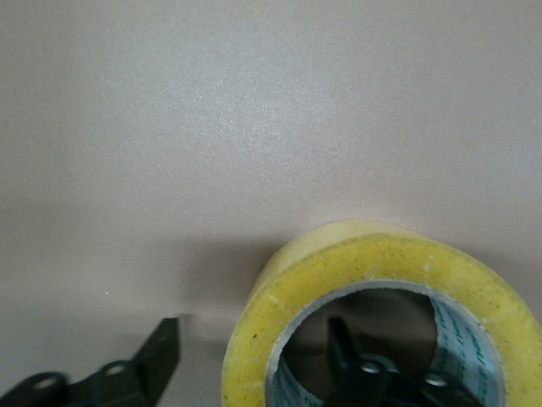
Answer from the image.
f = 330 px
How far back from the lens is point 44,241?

about 15.5cm

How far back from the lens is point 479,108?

about 14.0cm

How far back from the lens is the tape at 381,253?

about 10.2cm

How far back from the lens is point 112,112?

about 15.0cm

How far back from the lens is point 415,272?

about 10.2cm

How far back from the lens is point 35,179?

about 15.4cm

